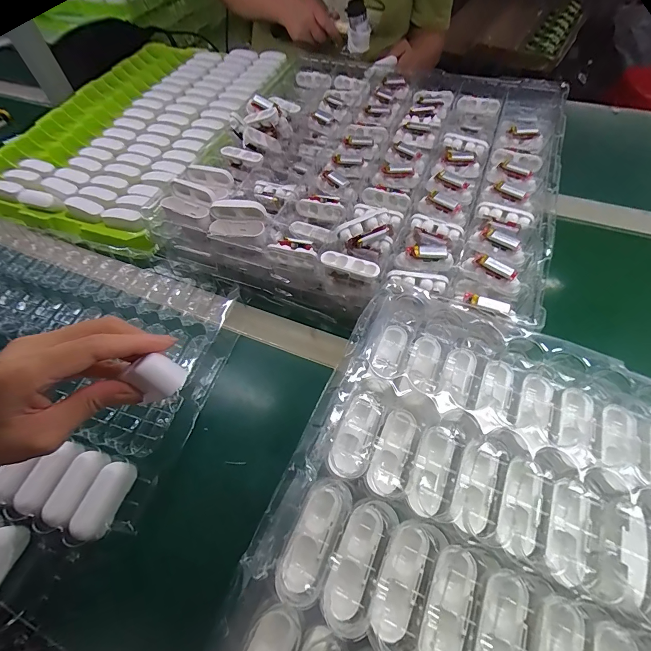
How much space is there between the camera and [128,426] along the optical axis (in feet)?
1.175

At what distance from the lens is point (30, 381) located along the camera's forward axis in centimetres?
19.4

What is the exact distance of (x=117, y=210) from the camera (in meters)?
0.490

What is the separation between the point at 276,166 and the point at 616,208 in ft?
1.640

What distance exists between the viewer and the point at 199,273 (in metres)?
0.457

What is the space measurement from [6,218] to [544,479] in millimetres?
744

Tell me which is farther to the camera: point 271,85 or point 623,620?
point 271,85

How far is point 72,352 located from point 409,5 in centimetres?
99.0

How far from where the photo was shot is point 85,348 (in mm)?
205

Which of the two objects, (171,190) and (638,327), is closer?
(171,190)

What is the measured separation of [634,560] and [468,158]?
0.437 metres

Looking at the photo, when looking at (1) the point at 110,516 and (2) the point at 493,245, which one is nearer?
(1) the point at 110,516

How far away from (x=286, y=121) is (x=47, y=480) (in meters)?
0.513

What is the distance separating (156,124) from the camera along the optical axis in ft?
2.025

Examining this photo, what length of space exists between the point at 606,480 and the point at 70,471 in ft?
1.432

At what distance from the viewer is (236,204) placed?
390 millimetres

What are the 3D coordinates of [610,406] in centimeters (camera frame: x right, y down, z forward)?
(22.7, 6.5, 27.7)

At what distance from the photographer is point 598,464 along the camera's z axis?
252 millimetres

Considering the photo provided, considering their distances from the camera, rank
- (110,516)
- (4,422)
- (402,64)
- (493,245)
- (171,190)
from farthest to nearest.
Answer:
(402,64) → (171,190) → (493,245) → (110,516) → (4,422)

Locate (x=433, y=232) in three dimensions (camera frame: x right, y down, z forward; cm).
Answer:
(12.7, -10.9, 40.9)

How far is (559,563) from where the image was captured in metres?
0.222

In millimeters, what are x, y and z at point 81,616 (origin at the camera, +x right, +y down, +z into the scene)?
(-202, 241, 287)

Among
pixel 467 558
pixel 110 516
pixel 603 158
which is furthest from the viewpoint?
pixel 603 158
